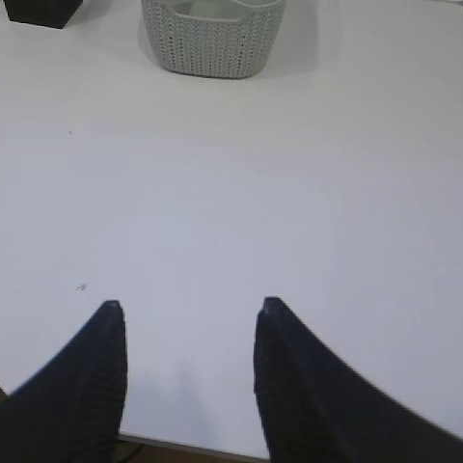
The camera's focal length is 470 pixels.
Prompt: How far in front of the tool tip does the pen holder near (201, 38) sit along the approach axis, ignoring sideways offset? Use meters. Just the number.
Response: 0.412

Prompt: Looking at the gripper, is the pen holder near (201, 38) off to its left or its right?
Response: right

